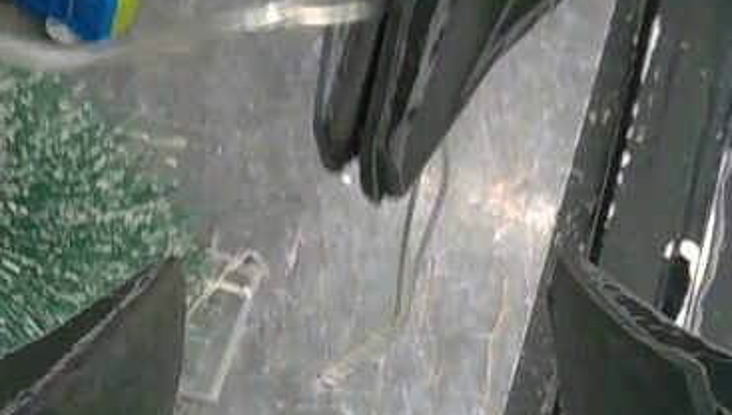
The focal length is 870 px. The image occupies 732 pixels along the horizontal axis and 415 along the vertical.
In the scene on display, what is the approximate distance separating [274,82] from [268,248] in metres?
0.10

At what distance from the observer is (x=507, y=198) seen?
1.658ft

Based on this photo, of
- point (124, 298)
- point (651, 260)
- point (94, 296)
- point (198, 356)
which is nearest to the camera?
point (124, 298)

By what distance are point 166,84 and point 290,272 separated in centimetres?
12.7

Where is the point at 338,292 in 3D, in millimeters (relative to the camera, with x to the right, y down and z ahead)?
(-15, 47, 485)

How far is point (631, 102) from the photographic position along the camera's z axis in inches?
20.61

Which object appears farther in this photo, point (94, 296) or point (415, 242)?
point (415, 242)

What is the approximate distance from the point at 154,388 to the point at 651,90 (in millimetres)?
455

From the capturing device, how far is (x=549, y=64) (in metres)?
0.52

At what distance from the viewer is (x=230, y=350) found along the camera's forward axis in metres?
0.47

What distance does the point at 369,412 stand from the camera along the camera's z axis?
0.48 m

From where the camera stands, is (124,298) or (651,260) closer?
(124,298)

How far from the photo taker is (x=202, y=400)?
1.532 feet

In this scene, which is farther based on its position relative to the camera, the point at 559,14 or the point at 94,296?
the point at 559,14

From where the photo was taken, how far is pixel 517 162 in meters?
0.51

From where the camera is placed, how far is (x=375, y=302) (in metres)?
0.49

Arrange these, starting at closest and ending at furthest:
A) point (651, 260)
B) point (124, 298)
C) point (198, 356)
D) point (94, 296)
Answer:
1. point (124, 298)
2. point (94, 296)
3. point (198, 356)
4. point (651, 260)

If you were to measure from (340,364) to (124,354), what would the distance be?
372mm

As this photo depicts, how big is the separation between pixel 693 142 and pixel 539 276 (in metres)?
0.13

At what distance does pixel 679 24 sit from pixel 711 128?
0.07 meters

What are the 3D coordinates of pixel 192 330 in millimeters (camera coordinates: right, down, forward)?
(-93, 66, 469)

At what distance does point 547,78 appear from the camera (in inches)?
20.44

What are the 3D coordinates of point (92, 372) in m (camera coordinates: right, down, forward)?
(-0.032, 0.019, 0.103)
